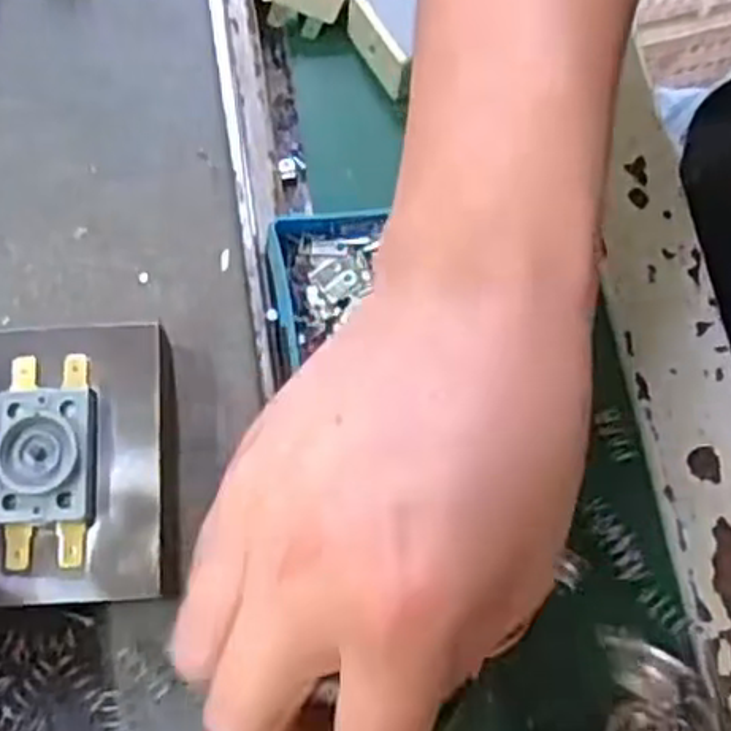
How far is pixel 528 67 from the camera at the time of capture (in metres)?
0.24

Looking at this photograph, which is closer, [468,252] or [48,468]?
[468,252]

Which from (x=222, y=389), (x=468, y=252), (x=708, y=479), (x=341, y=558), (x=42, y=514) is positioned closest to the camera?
(x=341, y=558)

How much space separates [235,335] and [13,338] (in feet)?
0.23

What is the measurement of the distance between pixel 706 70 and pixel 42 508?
882mm

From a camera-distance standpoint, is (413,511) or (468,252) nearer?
(413,511)

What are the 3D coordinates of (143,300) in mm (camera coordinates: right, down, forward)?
(-74, -22, 321)

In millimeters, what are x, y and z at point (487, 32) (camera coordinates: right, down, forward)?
(32, -88, 255)

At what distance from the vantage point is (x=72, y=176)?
0.33m

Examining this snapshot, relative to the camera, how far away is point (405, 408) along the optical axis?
0.725 ft

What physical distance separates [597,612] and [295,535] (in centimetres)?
15.2

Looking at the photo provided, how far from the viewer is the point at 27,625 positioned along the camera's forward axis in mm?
283

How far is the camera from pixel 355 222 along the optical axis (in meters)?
0.34

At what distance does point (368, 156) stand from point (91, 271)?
0.409 ft

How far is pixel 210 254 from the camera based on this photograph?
1.069ft

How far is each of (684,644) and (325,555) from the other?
0.17 m

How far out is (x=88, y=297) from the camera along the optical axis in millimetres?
320

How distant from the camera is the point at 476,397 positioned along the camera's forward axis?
221 millimetres

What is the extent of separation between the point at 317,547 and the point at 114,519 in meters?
0.09

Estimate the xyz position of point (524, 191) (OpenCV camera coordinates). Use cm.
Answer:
(3.7, -4.2, 23.4)

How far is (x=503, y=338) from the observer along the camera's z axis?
22.4 cm

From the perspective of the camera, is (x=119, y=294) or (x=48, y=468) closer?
(x=48, y=468)

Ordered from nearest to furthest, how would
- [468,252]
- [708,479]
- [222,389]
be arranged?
[468,252], [222,389], [708,479]
